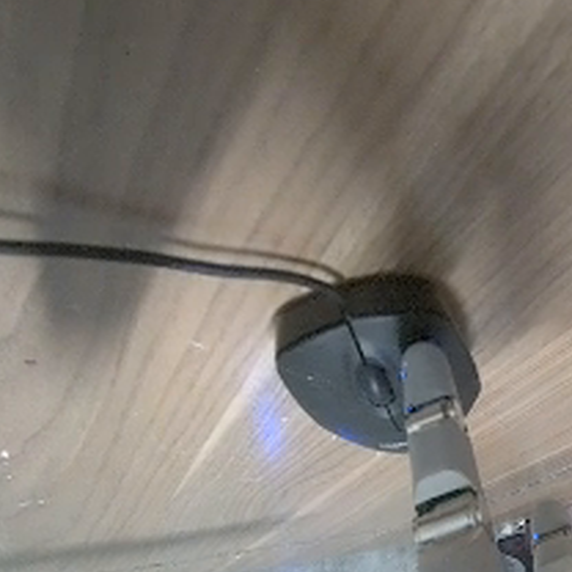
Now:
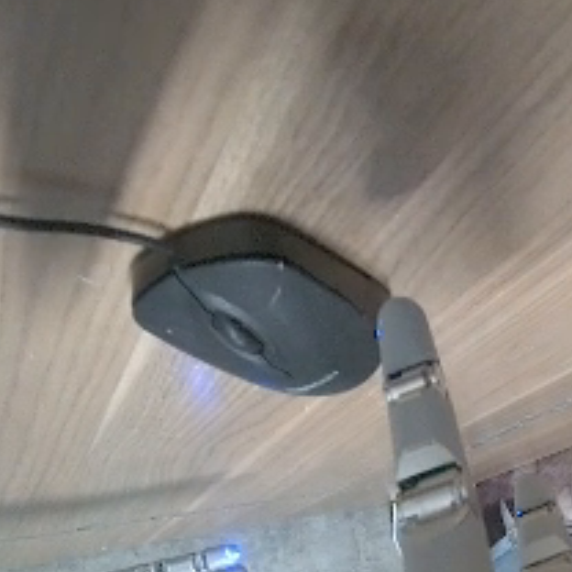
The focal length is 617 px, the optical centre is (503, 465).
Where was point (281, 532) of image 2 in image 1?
[336, 567]
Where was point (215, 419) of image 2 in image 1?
[293, 465]
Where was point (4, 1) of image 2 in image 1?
[170, 101]
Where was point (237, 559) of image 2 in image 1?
out of view
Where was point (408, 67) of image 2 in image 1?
[534, 139]
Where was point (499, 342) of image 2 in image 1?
out of view
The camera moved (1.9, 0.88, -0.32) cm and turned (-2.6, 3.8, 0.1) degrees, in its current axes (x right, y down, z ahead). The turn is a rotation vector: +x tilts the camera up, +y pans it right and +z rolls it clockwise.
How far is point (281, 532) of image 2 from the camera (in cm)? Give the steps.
Same point in image 1: (336, 567)
Lens distortion: small, but non-square pixels can throw off triangulation
Depth by eye ≈ 97.1 cm
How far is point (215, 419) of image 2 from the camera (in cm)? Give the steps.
Same point in image 1: (293, 465)
Lens distortion: small
With the camera's turn undone = (293, 465) rotated by (2.6, -3.8, -0.1) degrees = (246, 437)
Shift in x = 246 − 215 = 31 px
Pixels from centre = 246 − 503 = -257 px
Depth = (focal length × move right − pixels from centre × move ahead) ÷ shift = (617 × 1.9 − (-257) × (-0.32)) ÷ 31 = (1172.3 − 82.24) ÷ 31 = 1090.06 ÷ 31 = 35.2 cm
